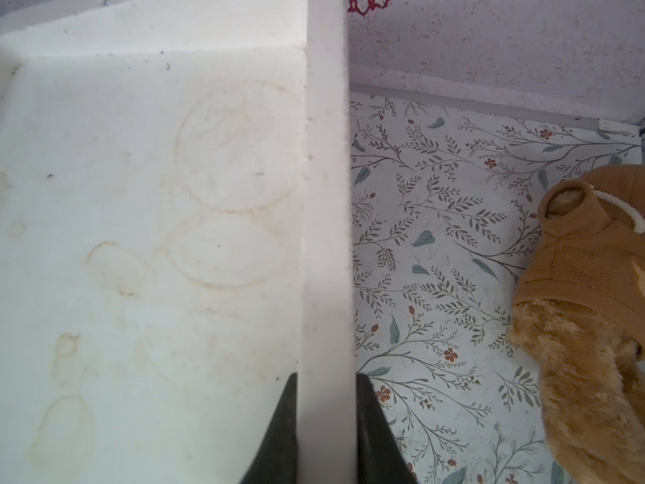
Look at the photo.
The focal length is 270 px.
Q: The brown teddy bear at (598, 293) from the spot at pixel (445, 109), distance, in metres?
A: Roughly 0.284 m.
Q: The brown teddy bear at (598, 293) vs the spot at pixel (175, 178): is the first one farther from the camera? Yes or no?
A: Yes.
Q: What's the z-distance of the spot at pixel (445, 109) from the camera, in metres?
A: Roughly 0.396 m.
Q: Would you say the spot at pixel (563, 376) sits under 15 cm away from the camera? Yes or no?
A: No.
